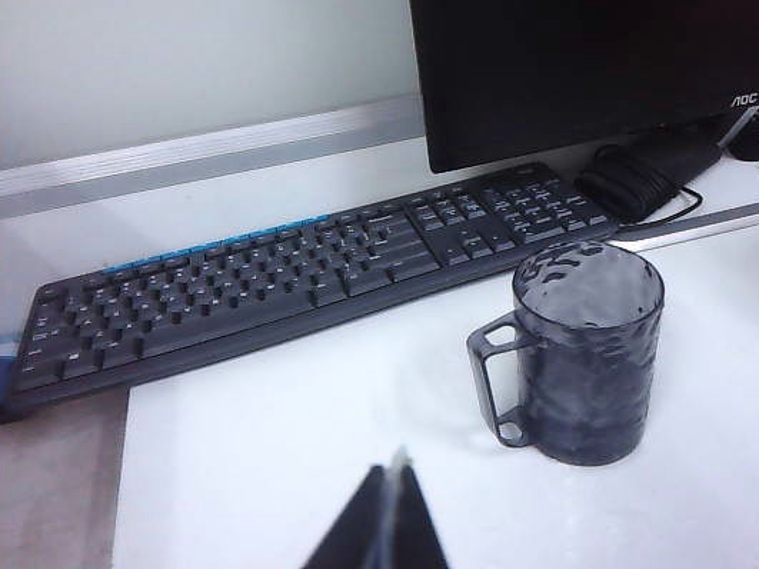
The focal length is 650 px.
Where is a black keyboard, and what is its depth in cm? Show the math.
Position in the image: (165, 315)
Edge pixels: (19, 354), (583, 197)
Apparent size = √((583 − 19)² + (354 − 197)²) = 585 px
Real size ≈ 43.2 cm
Depth = focal length × real size ÷ apparent size = 650 × 43.2 ÷ 585 = 48.0 cm
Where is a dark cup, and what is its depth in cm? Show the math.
Position in the image: (591, 296)
Edge pixels: (546, 453), (577, 241)
Apparent size = √((577 − 546)² + (453 − 241)²) = 214 px
Real size ≈ 12.0 cm
Depth = focal length × real size ÷ apparent size = 650 × 12.0 ÷ 214 = 36.4 cm
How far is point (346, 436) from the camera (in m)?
0.381
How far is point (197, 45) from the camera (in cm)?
49.6
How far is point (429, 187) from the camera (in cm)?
60.1
